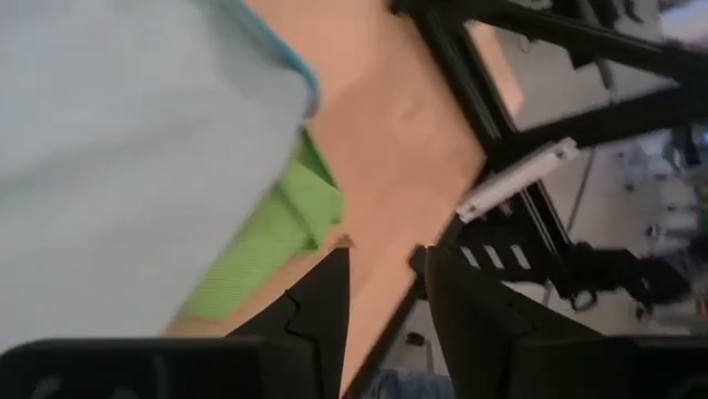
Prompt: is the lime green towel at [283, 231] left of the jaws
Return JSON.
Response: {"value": true}

